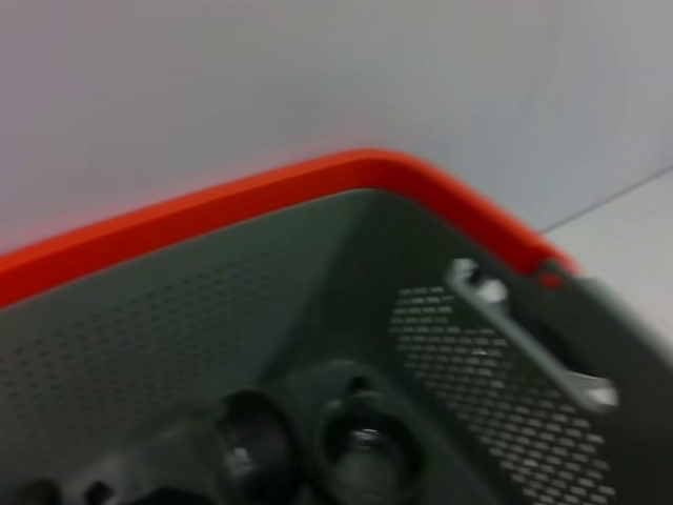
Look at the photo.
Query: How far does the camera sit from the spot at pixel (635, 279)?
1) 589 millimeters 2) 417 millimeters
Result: 1) 589 millimeters
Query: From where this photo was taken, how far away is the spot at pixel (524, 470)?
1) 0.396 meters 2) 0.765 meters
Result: 1) 0.396 meters
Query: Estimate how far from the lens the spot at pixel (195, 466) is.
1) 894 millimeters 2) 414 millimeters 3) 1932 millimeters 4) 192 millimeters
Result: 2) 414 millimeters
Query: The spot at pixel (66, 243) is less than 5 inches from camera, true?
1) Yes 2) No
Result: 2) No
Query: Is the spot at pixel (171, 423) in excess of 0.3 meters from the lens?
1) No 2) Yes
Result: 2) Yes
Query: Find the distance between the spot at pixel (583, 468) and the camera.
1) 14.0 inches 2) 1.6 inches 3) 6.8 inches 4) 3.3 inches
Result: 1) 14.0 inches
